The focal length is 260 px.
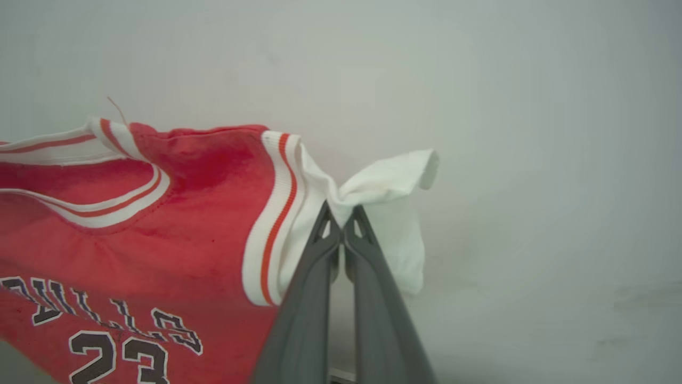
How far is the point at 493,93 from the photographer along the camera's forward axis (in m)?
0.21

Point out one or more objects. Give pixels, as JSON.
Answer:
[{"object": "garment", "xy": [176, 223]}]

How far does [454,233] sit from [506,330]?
12.6 centimetres

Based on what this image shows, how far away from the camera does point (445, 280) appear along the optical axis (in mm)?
322

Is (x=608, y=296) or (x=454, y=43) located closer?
(x=454, y=43)

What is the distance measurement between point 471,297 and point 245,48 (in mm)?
358

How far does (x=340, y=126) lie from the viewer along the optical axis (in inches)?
9.79

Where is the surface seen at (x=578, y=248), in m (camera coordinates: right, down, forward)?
(0.262, 0.065, 0.274)

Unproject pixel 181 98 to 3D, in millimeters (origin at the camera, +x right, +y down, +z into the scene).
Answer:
(-161, -92, 260)

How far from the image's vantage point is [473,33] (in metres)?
0.20

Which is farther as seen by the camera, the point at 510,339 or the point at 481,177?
the point at 510,339

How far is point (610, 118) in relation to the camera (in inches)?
8.16

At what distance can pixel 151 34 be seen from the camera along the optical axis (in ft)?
0.76

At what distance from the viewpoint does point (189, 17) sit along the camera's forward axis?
0.22 meters

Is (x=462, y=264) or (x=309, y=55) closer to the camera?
(x=309, y=55)

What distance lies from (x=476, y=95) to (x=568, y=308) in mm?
286

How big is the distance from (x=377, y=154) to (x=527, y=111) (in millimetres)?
133

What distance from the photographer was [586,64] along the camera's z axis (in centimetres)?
19.3
